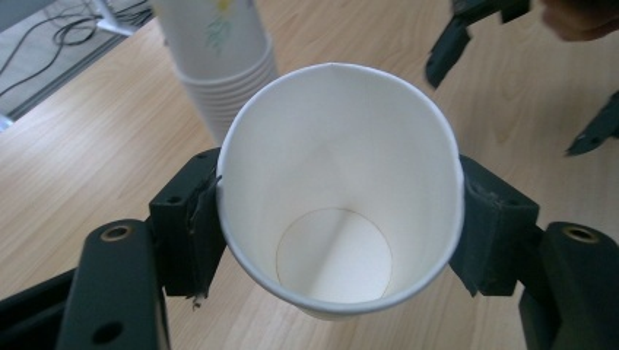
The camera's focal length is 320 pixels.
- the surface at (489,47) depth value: 0.350 m.
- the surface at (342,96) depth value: 0.114 m.
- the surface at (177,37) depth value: 0.190 m.
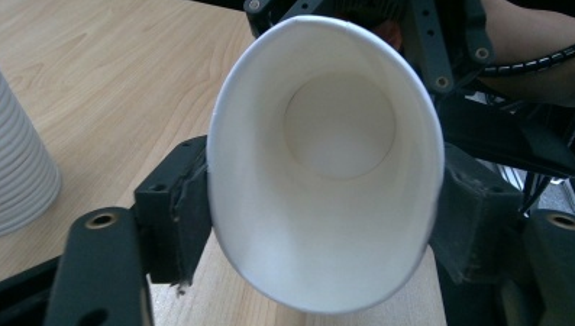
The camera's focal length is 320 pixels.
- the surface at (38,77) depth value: 0.300 m.
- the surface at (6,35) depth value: 0.338 m.
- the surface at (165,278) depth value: 0.078 m.
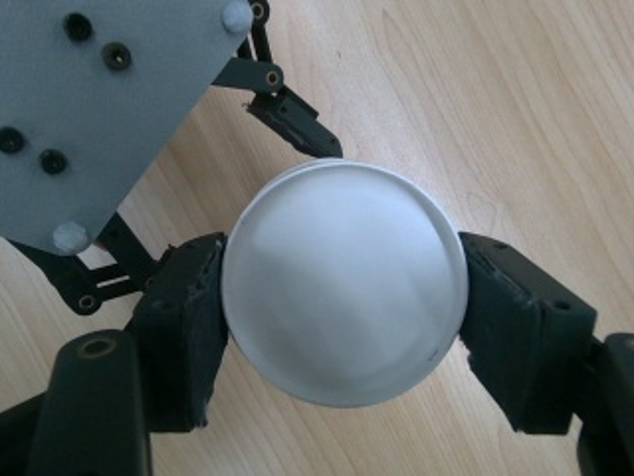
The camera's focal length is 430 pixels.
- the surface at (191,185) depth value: 0.271 m.
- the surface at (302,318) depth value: 0.091 m.
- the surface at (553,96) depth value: 0.272 m.
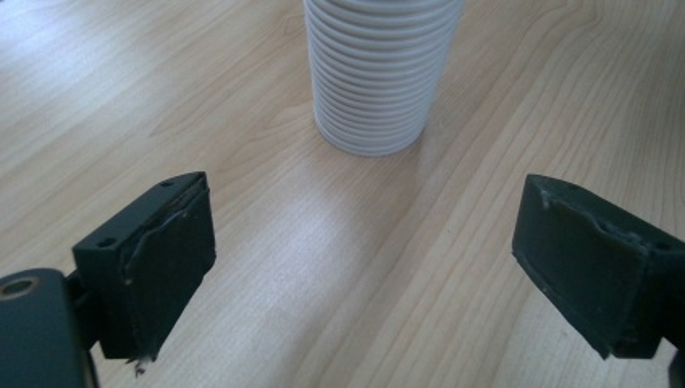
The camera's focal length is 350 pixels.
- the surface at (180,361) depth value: 0.161 m.
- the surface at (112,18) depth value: 0.276 m.
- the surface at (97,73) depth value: 0.248 m.
